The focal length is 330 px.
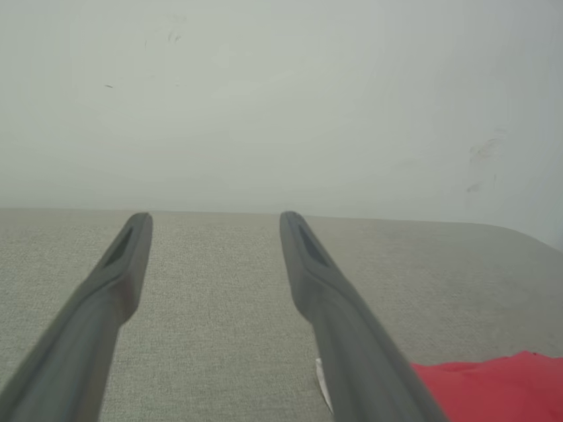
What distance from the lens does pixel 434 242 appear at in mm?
549

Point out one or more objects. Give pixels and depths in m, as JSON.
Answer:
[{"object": "garment", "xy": [519, 401], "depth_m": 0.248}]

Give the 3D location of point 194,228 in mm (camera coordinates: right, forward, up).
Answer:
(-119, 436, -24)

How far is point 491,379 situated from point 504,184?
2.567 ft

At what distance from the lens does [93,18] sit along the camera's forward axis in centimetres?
46.4

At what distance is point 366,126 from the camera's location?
704 millimetres

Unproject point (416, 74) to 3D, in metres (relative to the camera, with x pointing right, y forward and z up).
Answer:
(0.270, 0.689, 0.277)

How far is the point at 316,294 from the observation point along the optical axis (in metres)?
0.080

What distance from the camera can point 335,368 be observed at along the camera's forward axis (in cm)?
6.8

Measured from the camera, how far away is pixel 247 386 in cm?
24.5

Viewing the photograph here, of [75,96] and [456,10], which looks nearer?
[75,96]

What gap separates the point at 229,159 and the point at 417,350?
45.5 centimetres

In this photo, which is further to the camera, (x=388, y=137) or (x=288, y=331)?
(x=388, y=137)

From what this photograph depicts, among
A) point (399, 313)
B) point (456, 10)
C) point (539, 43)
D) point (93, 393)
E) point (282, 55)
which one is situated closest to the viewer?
point (93, 393)

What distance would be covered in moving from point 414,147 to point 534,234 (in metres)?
0.550

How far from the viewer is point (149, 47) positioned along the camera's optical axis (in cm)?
50.9

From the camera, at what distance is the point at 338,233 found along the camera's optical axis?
0.510 meters

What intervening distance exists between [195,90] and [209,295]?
0.399 meters
